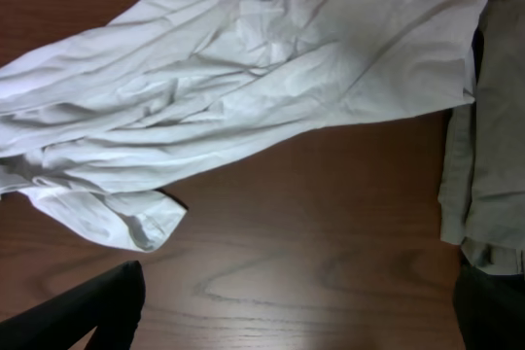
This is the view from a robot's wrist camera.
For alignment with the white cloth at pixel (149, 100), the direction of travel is left.
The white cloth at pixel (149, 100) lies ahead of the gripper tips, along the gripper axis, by 29.2 centimeters.
